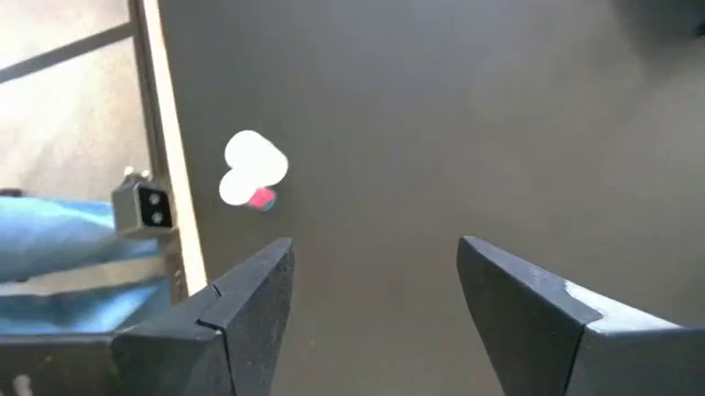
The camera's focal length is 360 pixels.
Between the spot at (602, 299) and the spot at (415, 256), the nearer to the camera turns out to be the spot at (602, 299).
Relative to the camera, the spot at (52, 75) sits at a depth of 1467 mm.
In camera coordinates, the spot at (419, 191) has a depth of 322 mm.
